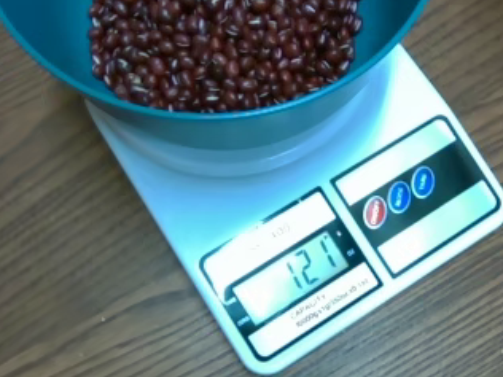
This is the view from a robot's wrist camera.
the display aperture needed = 0.8 inches
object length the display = 2.0 inches
